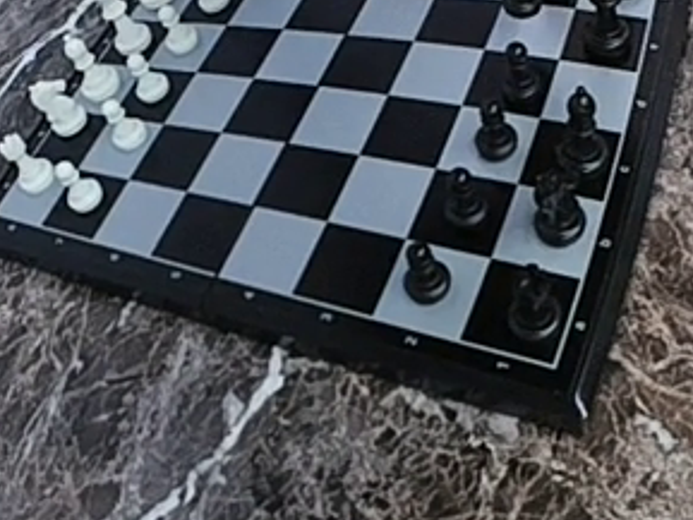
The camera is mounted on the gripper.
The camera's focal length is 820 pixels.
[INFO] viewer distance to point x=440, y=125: 0.313m
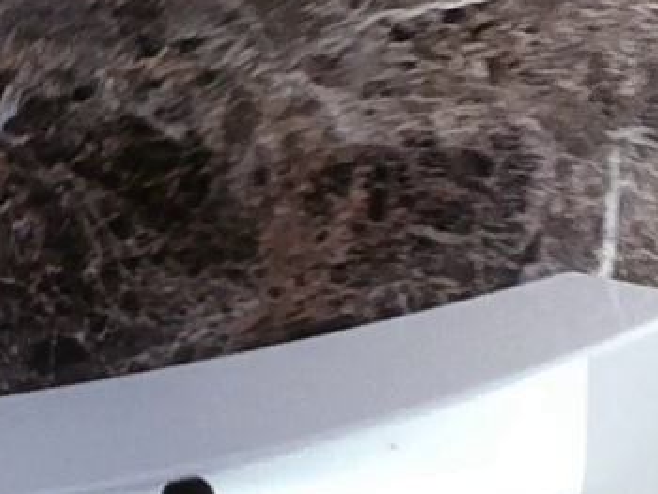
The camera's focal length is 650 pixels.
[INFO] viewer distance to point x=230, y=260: 0.107m
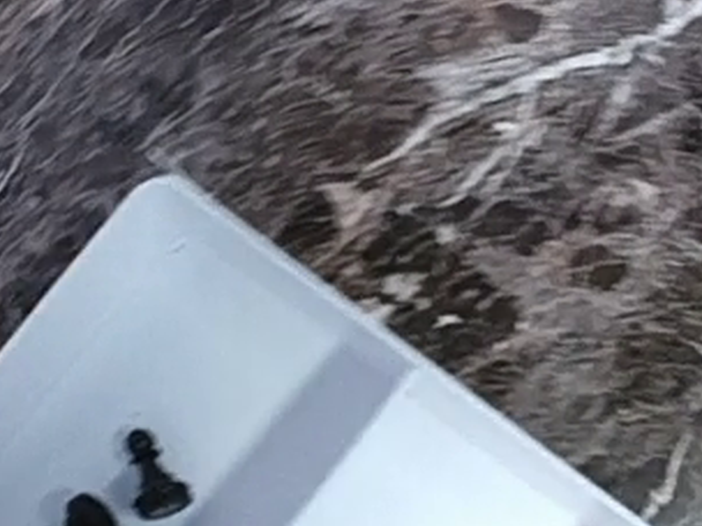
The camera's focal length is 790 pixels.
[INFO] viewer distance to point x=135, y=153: 0.234m
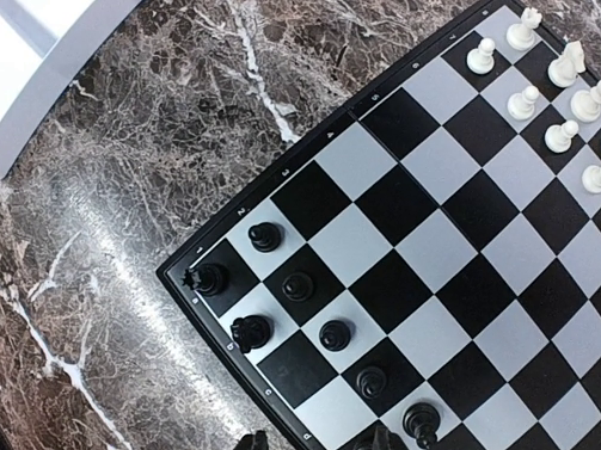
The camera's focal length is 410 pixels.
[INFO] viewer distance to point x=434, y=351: 0.193m
